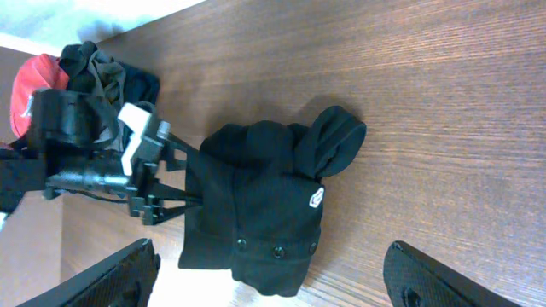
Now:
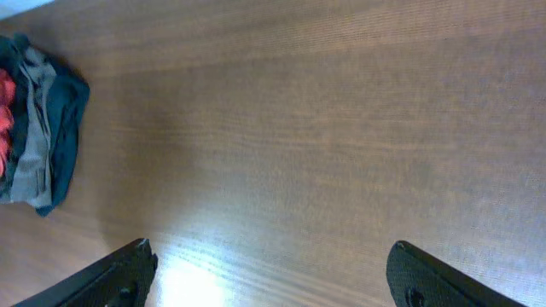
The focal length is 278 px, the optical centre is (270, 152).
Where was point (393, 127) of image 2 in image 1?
[465, 142]
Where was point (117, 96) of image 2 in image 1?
[190, 107]
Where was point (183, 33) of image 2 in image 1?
[254, 51]
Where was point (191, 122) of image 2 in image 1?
hidden
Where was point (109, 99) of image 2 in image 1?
[183, 109]
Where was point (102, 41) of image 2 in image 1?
[181, 58]
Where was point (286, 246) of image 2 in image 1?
[345, 255]
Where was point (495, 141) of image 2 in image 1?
out of view
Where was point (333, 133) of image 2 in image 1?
[399, 146]
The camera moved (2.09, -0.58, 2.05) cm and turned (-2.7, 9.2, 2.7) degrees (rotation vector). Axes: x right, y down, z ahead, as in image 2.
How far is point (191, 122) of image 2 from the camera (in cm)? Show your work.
Same point in image 1: hidden, so can't triangulate
Depth by eye ≈ 36.5 cm
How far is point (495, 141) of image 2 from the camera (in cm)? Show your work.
Same point in image 1: out of view, so can't triangulate
Depth by eye ≈ 21.9 cm
